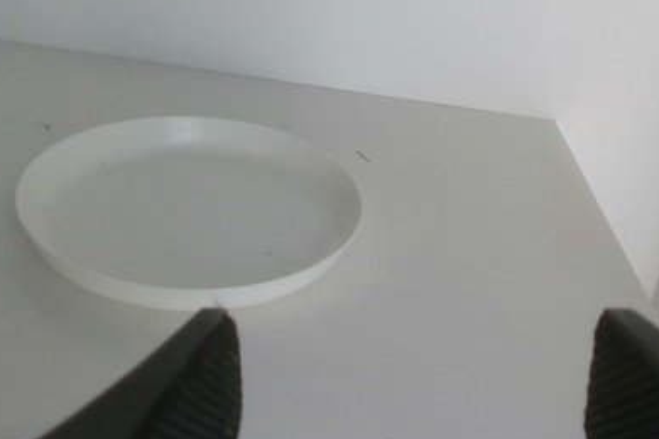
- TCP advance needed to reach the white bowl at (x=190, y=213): 30.3 centimeters
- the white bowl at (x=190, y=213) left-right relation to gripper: left
